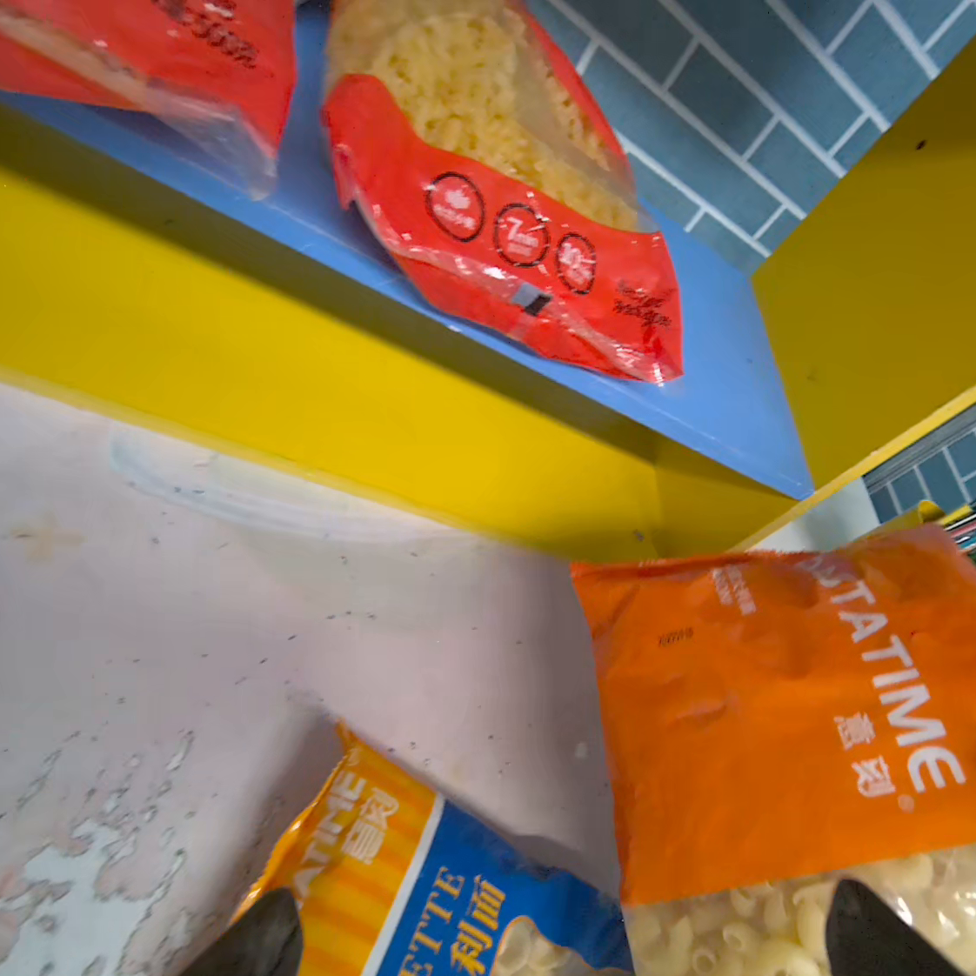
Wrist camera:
- If this image were projected onto a see-through screen, is the red pack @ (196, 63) on the left or right for viewers behind the screen?
- Right
- If this photo were rotated 180 degrees, which side would the red pack be on, left or right?
- Right
